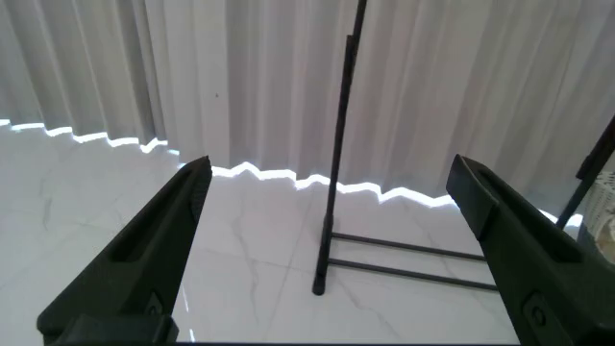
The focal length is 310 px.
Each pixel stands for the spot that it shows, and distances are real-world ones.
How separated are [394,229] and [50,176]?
1.496 m

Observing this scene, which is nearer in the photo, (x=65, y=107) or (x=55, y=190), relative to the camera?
(x=55, y=190)

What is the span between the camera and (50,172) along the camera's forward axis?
138.3 cm

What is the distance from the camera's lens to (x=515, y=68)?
123.8cm

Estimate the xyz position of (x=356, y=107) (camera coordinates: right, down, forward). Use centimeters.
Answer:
(22.4, -29.4, 137.7)

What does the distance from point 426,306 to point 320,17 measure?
3.733ft

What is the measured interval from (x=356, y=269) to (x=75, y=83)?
5.510 feet

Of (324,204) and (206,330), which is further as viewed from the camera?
(324,204)

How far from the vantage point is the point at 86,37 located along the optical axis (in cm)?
146.8

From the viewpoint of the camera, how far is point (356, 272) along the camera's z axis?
106.1cm

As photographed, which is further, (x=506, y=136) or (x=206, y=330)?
(x=506, y=136)

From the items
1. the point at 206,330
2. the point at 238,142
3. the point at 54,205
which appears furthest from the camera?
the point at 238,142

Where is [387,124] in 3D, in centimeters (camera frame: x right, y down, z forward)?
(37.3, -22.5, 141.7)

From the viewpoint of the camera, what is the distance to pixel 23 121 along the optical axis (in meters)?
1.773

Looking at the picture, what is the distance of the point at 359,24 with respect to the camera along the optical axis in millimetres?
751

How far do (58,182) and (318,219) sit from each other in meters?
1.119

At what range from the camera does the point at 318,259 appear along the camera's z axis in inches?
41.60

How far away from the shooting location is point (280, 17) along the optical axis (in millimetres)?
1293

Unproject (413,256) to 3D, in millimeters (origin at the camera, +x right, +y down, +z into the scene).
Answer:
(400, 302, 1155)

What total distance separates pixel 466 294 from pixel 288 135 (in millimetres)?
1004

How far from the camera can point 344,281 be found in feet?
3.364

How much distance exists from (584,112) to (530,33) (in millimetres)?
427

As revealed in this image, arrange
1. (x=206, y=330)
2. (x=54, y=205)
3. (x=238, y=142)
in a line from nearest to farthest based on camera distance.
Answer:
1. (x=206, y=330)
2. (x=54, y=205)
3. (x=238, y=142)
